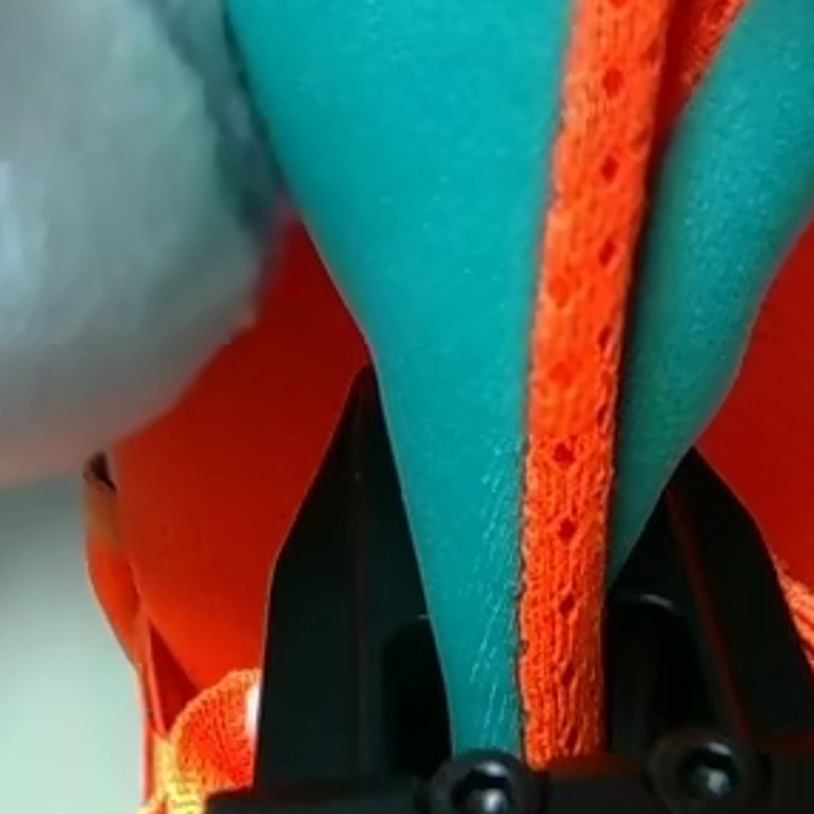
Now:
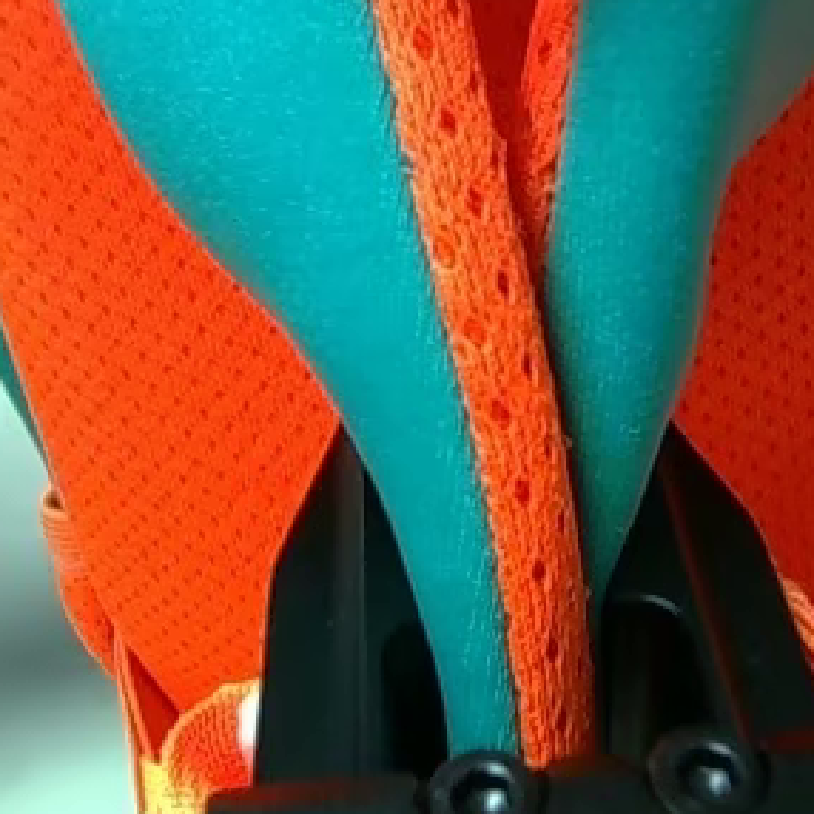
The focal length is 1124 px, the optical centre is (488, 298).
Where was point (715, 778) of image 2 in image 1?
on the gripper
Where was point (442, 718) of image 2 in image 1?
on the gripper
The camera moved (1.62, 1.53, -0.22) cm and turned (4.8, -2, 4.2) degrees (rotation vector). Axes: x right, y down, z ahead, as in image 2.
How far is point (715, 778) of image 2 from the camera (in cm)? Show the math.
Same point in image 1: it moves with the camera, so can't triangulate
Depth by eye ≈ 7.2 cm
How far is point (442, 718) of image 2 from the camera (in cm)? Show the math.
Same point in image 1: it moves with the camera, so can't triangulate
Depth by eye ≈ 8.7 cm
